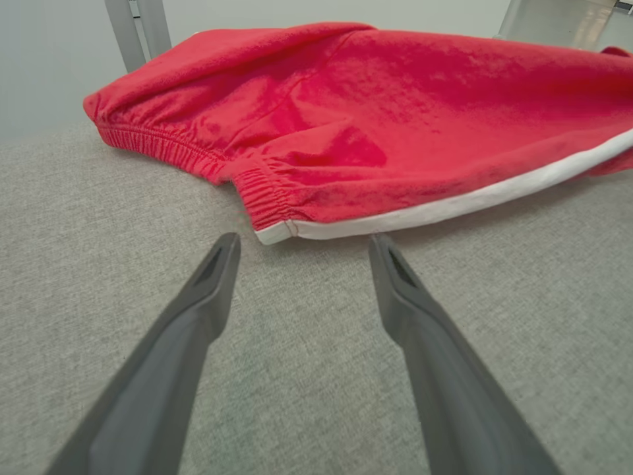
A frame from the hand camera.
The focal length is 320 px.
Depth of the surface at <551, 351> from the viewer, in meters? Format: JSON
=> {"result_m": 0.137}
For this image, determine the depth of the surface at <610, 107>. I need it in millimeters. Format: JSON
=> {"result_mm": 203}
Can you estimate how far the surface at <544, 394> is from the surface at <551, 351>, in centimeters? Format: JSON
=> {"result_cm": 2.0}
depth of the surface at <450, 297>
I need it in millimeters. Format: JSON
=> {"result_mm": 149}
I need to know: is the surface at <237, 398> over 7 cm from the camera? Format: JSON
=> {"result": true}
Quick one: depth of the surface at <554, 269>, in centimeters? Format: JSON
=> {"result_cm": 16.6}
